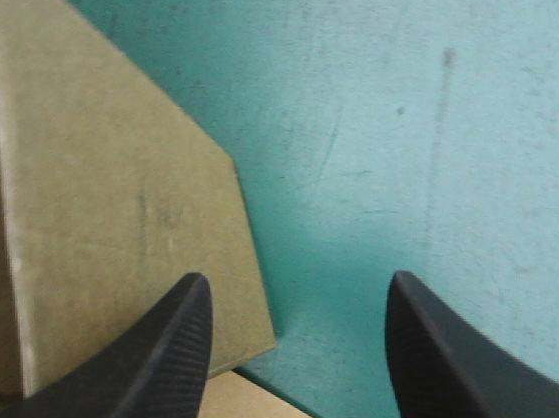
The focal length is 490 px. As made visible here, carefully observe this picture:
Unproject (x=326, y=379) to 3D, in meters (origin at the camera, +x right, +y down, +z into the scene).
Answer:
(0.024, 0.086, 0.256)

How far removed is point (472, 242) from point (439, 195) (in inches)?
1.11

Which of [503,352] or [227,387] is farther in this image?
[227,387]

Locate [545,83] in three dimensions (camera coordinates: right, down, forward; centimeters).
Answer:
(13.5, -6.4, 24.7)

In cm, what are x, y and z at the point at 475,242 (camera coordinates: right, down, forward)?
(9.8, 1.7, 24.9)

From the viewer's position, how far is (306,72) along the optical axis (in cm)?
26.9

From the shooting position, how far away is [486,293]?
0.807 feet

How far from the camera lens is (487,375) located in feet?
0.252

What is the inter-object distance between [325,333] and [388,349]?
14.2 centimetres

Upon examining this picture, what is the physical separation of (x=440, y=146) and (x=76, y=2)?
0.752 feet

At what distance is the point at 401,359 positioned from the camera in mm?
108

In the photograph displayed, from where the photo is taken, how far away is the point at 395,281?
0.370 ft

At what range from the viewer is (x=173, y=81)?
282 mm

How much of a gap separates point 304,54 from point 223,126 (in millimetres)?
60

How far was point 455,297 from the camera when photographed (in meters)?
0.248

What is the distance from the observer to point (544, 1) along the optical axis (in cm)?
24.9

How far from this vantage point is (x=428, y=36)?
25.9 centimetres

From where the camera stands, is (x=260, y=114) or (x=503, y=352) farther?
(x=260, y=114)

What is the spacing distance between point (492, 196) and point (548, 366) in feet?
0.275

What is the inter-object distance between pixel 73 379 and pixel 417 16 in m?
0.247

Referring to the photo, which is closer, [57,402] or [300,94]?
[57,402]
